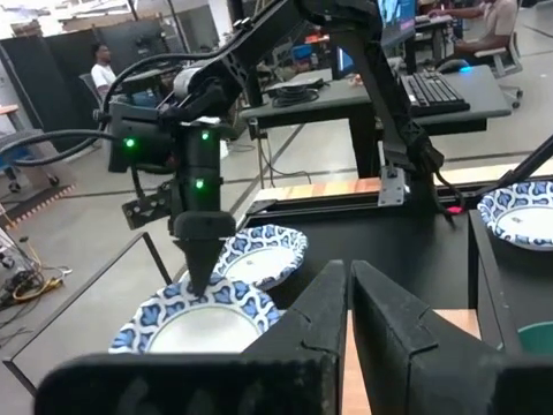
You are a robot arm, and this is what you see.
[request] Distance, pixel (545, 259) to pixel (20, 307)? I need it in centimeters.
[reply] approximately 302.4 cm
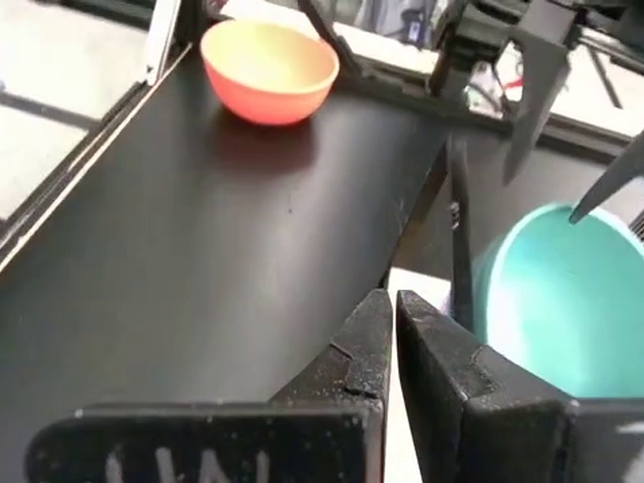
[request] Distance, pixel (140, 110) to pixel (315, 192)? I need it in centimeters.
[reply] approximately 21.3 cm
